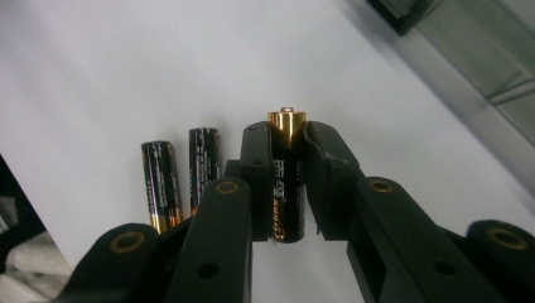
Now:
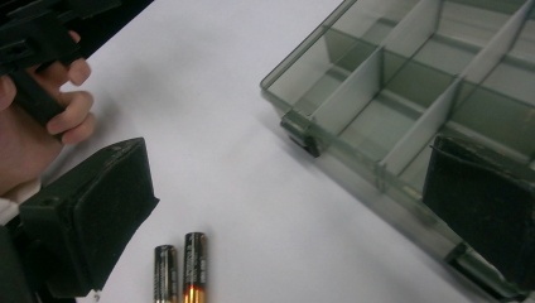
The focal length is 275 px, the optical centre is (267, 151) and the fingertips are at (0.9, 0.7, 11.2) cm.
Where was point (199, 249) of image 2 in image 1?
[214, 152]
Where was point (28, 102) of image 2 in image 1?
out of view
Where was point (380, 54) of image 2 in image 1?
out of view
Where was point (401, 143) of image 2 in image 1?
out of view
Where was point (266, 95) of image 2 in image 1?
out of view
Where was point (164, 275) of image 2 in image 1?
[161, 182]
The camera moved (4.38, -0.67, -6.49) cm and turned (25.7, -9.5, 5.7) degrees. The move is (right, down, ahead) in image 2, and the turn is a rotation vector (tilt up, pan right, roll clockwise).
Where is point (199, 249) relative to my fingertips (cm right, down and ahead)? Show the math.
Match in image 1: (214, 152)
Lens distortion: small
Without the rotation = (214, 152) rotated by (-25.7, 9.5, -5.7) degrees = (265, 287)
Parallax in x = 265 - 199 = 66 px
Pixels from centre = 265 - 267 = -2 px
Depth = (focal length * move right - pixels from centre * move ahead) / parallax = (275 * 4.38 - (-2) * (-6.49)) / 66 = (1204.5 - 12.98) / 66 = 1191.52 / 66 = 18.1 cm
Right of the camera = (x - centre x) * depth / focal length = (199 - 267) * 18.1 / 275 = -4.5 cm
Down from the camera = (y - centre y) * depth / focal length = (249 - 151) * 18.1 / 275 = 6.5 cm
From the fingertips = (right, down, depth) - fingertips = (-4.5, 6.5, 18.1) - (0.9, 0.7, 11.2) = (-5.4, 5.8, 6.9) cm
Between the fingers? no
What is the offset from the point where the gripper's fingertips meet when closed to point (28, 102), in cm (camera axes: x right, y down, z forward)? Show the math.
Match in image 1: out of view, so can't triangulate
Estimated depth ≈ 23.0 cm
Right of the camera ≈ -20.2 cm
Down from the camera ≈ -4.1 cm
From the fingertips = (right, down, depth) - fingertips = (-20.2, -4.1, 23.0) - (0.9, 0.7, 11.2) = (-21.1, -4.8, 11.8) cm
Between the fingers? no
